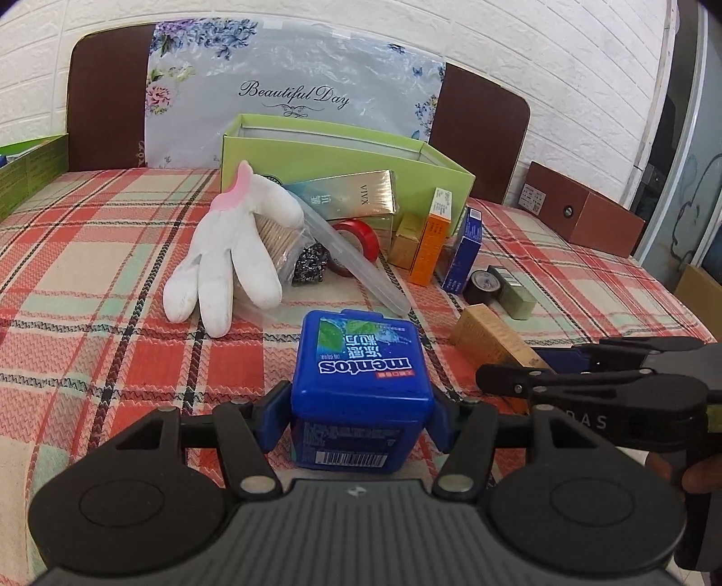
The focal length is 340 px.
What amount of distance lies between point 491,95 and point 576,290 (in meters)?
0.388

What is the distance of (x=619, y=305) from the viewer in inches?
15.75

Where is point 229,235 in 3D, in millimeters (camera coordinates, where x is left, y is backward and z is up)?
(93, -230, 51)

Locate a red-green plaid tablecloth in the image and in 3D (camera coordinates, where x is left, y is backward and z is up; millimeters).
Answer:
(90, 253), at (241, -232, 48)

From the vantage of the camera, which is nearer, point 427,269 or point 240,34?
point 427,269

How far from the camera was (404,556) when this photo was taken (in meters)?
0.042

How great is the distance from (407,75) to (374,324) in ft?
1.645

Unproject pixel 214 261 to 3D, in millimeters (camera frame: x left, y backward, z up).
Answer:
(97, -214, 30)

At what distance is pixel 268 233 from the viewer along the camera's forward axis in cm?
23.0

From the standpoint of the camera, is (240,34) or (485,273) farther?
(240,34)

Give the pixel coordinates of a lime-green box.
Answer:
(343, 156)

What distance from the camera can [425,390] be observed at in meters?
0.117

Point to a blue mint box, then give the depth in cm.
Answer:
[361,388], 11.3 cm

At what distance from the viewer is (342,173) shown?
1.052 ft

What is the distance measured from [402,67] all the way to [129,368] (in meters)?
0.551

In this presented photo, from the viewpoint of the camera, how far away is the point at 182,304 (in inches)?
7.55

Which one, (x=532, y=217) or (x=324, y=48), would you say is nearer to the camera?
(x=324, y=48)

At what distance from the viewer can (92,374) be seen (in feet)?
0.478

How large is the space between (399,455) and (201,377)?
0.114 metres

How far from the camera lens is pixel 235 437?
79 mm

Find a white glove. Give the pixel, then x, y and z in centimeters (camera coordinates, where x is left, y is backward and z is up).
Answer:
(230, 253), at (8.8, -22.3, 3.7)
